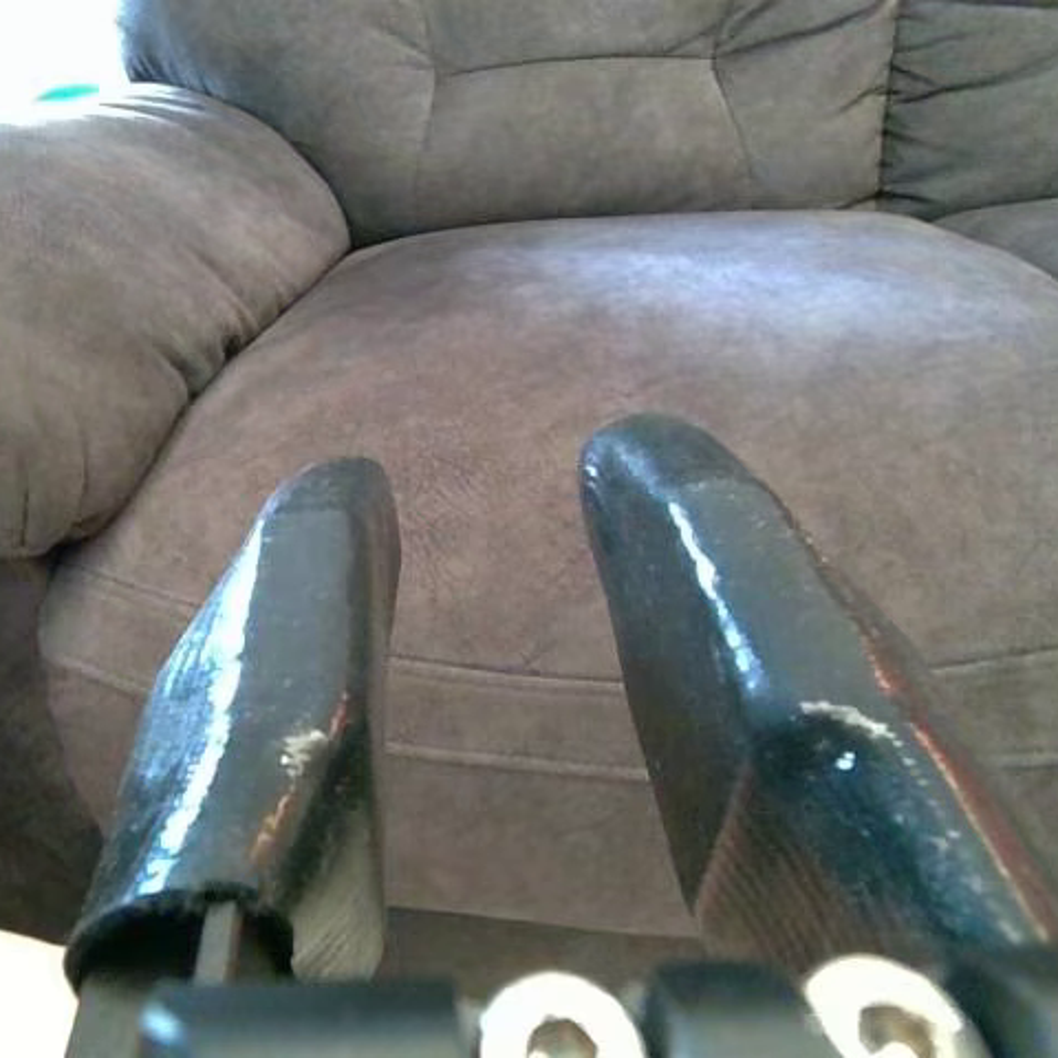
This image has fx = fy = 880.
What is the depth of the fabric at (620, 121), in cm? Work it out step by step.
Physical size ~ 50.1 cm
Edges: (265, 121), (880, 121)
Size in pixels = 880 - 265 = 615 px
Depth = focal length * physical size / size in pixels = 880 * 50.1 / 615 = 71.7 cm
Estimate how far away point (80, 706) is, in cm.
37.6
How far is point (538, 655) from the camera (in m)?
0.34
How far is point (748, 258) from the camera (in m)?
0.52
